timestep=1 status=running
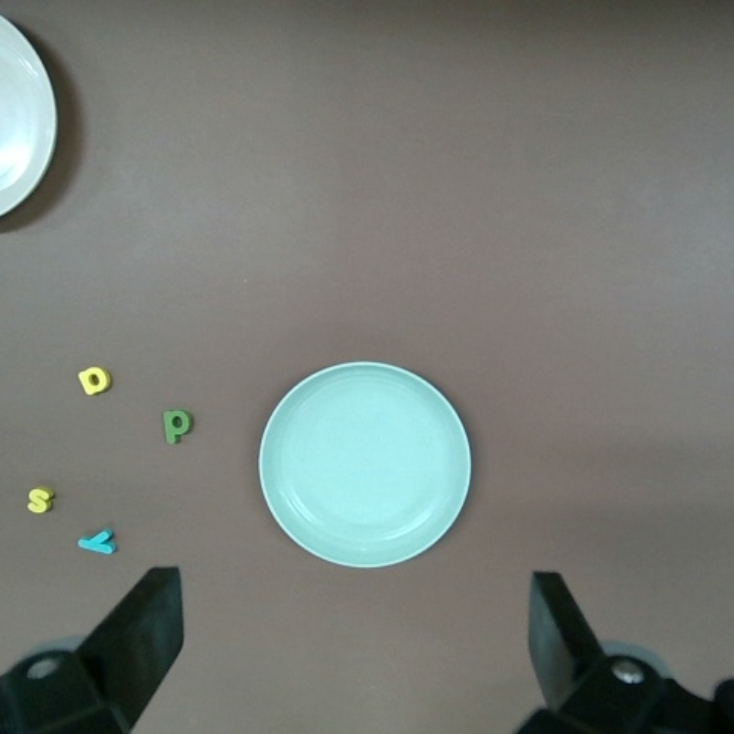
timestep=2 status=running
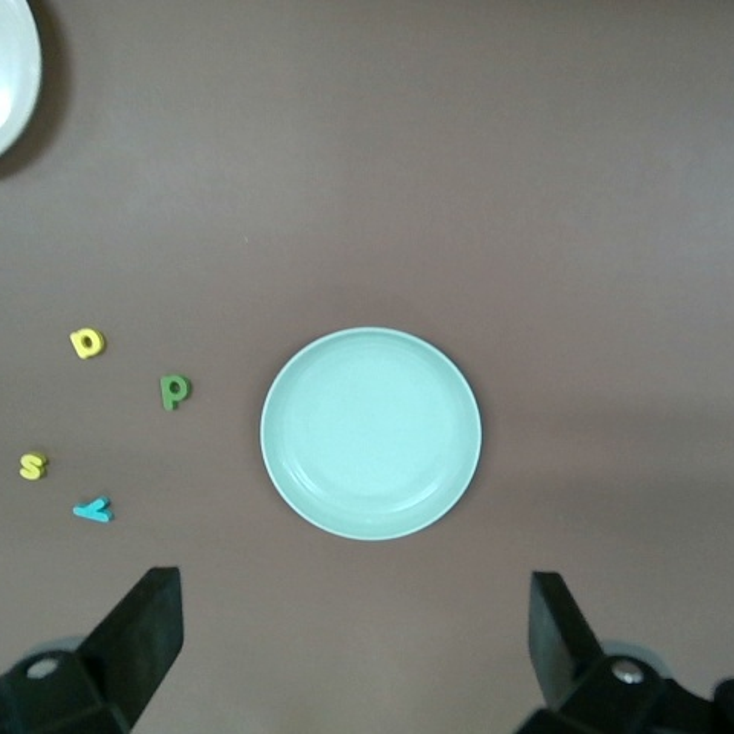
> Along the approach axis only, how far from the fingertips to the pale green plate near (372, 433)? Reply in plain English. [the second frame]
That'd be 38.6 centimeters.
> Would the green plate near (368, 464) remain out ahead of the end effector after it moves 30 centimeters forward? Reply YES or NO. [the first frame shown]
YES.
